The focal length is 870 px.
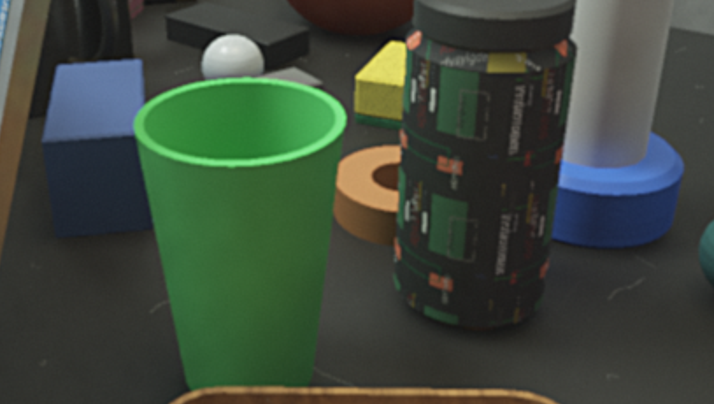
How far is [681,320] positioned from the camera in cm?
37.1

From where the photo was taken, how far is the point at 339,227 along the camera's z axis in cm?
42.5

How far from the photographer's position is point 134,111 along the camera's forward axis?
1.339 feet

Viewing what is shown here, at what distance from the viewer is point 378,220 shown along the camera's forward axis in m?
0.407

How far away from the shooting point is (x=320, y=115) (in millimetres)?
300

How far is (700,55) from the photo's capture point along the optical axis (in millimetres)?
646

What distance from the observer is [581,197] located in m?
0.400
